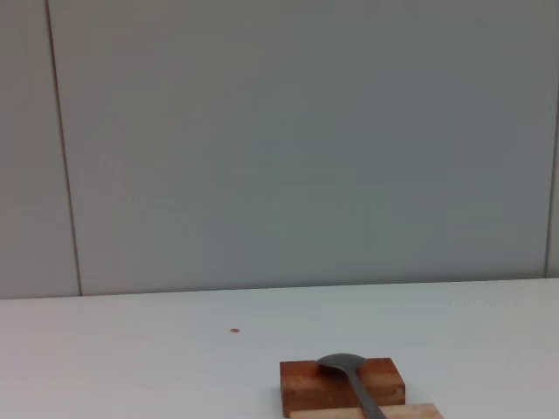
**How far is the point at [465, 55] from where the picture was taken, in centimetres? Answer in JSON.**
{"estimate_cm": 42.3}

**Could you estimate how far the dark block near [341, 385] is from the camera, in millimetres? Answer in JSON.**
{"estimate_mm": 260}

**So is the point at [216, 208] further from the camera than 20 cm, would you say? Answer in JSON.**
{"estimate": true}

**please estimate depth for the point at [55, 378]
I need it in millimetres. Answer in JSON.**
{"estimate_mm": 319}

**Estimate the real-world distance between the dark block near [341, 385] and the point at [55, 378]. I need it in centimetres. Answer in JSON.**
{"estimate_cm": 17.3}

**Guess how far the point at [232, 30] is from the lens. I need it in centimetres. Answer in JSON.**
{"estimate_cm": 41.4}

